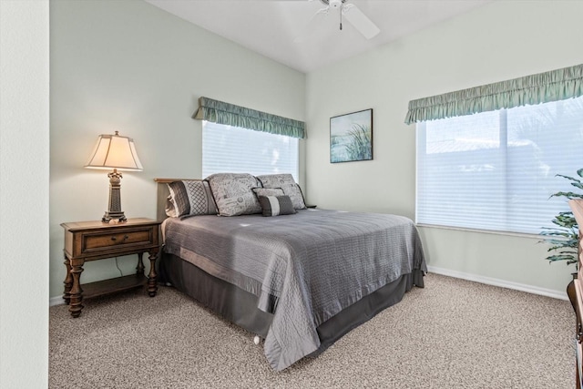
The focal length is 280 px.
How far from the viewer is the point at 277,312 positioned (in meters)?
1.53

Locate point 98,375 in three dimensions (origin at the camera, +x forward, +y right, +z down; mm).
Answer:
(1453, -1003, 944)

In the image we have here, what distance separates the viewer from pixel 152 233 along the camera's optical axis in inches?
97.3

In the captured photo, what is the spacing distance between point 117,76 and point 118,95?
0.17 metres

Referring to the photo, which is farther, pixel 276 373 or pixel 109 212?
pixel 109 212

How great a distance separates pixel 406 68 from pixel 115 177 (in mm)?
3438

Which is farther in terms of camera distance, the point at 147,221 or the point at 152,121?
the point at 152,121

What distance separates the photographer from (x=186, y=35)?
10.3ft

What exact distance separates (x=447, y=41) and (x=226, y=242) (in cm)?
323

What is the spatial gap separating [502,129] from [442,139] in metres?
0.56

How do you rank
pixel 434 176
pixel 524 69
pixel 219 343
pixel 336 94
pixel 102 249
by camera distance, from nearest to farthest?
1. pixel 219 343
2. pixel 102 249
3. pixel 524 69
4. pixel 434 176
5. pixel 336 94

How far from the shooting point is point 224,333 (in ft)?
6.17

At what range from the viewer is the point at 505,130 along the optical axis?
2.81m

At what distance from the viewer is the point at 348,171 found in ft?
13.4

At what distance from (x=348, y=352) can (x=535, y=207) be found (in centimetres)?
234

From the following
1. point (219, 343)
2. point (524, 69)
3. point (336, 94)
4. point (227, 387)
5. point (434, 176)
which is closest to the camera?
point (227, 387)

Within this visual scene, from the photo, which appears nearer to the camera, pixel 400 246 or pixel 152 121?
pixel 400 246

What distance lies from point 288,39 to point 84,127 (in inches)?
97.7

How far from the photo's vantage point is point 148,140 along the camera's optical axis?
113 inches

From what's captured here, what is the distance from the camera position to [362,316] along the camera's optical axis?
203cm

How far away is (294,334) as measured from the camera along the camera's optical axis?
4.87ft

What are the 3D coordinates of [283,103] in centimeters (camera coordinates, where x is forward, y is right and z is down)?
(425, -12, -139)

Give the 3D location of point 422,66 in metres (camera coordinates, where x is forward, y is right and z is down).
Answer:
(3.31, 1.55, -1.53)
